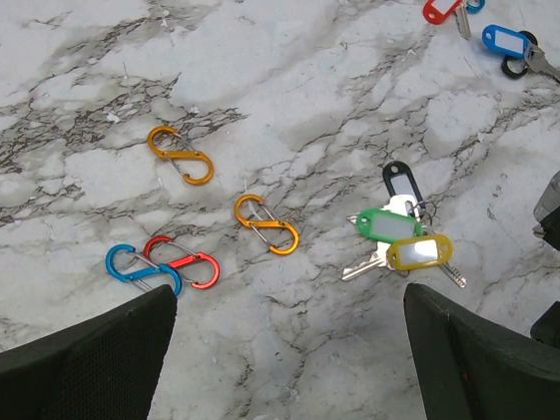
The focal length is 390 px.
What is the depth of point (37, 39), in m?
0.27
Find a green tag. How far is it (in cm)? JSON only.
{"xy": [379, 224], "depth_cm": 27.9}
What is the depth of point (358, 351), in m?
0.26
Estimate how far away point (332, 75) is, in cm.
30.5
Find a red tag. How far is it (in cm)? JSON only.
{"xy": [435, 15], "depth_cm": 33.4}
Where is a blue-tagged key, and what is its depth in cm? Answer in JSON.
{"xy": [501, 40], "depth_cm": 32.5}
